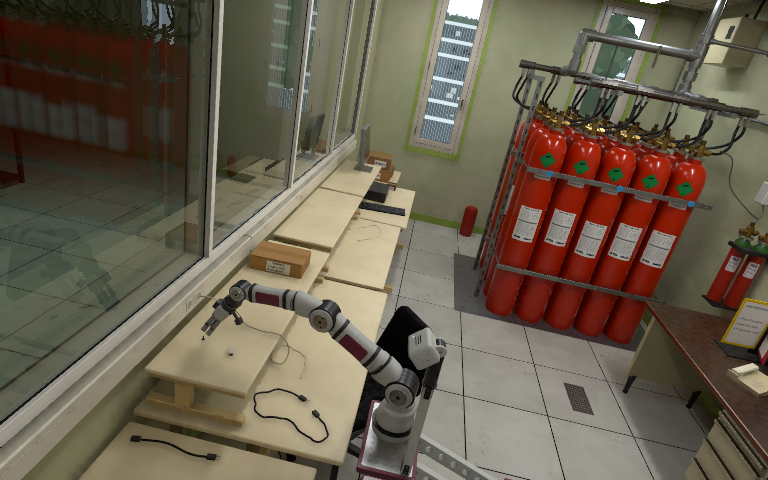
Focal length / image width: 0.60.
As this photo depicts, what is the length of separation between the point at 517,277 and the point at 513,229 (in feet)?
1.499

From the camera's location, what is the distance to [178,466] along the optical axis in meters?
1.655

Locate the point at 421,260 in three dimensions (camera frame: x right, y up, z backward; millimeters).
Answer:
(423, -231, -5297)

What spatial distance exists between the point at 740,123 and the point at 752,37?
91.0 cm

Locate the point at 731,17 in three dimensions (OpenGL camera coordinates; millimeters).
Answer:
(3404, 2179, -4598)

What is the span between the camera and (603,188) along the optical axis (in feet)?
12.832

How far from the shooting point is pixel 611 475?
2897mm

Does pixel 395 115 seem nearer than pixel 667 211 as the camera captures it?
No

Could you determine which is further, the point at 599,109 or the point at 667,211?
the point at 599,109

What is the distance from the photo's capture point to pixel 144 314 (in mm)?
1744

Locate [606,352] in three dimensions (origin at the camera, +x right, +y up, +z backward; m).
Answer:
(1.999, -1.011, -4.218)

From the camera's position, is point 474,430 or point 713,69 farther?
point 713,69

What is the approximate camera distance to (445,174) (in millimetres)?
6218

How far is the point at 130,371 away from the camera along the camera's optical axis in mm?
1763

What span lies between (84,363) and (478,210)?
5414 millimetres

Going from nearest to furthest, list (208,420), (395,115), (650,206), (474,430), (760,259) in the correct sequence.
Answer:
(208,420) → (474,430) → (760,259) → (650,206) → (395,115)

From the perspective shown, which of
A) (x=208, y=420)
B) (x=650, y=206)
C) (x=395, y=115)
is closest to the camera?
(x=208, y=420)

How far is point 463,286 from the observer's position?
4.884 meters

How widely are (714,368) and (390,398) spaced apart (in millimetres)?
2294

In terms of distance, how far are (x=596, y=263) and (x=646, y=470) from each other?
1.760 m

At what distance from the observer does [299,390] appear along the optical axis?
81.19 inches

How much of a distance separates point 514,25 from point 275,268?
4476 mm

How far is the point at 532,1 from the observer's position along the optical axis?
17.573 feet
